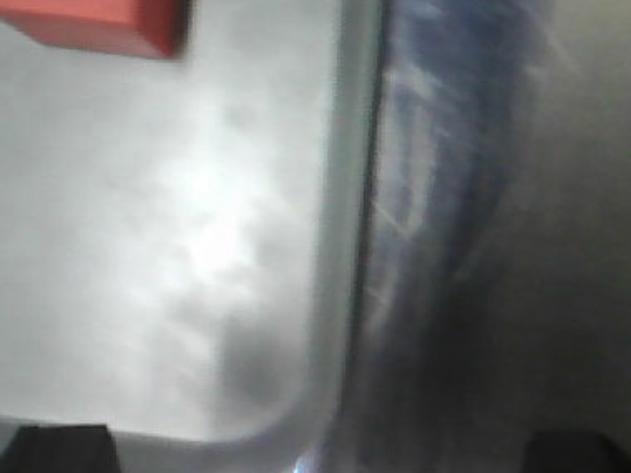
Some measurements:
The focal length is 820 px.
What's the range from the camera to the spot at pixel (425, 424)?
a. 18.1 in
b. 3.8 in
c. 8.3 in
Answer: c. 8.3 in
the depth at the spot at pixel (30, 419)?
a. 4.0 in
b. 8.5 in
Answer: b. 8.5 in
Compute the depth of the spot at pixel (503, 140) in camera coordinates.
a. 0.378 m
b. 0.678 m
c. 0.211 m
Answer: c. 0.211 m
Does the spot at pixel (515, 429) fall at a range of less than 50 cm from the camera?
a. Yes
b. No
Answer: a. Yes
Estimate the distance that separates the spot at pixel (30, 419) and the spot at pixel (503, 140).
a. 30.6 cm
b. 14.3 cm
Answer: b. 14.3 cm
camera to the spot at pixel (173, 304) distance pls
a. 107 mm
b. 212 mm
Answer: b. 212 mm
